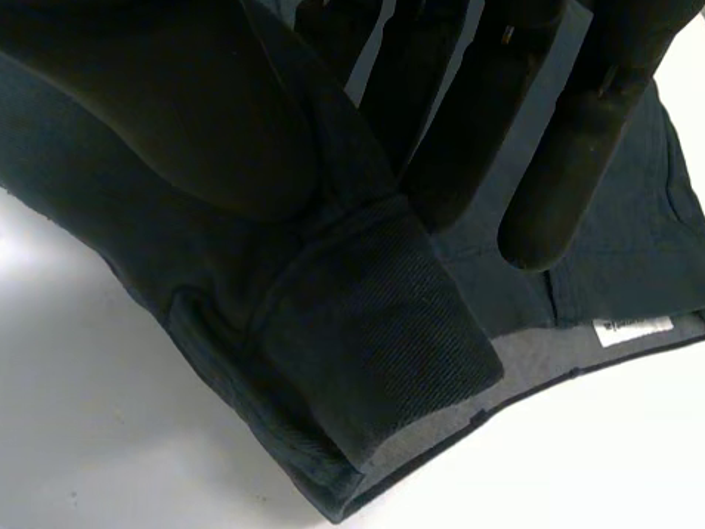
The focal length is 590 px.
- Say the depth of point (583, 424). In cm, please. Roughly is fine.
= 26
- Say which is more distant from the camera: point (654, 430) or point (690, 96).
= point (690, 96)
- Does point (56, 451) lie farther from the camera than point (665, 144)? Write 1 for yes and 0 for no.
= 0
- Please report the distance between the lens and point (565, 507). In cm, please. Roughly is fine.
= 24
